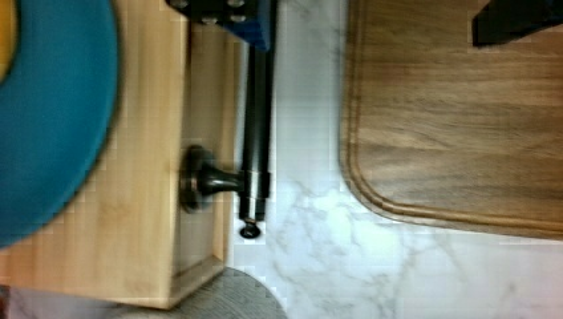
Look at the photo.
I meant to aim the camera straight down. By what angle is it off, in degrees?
approximately 9 degrees
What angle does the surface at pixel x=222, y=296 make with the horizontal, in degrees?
approximately 89 degrees
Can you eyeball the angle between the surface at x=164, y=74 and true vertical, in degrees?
approximately 88 degrees
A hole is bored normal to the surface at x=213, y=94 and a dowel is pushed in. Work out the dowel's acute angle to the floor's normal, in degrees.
approximately 88 degrees
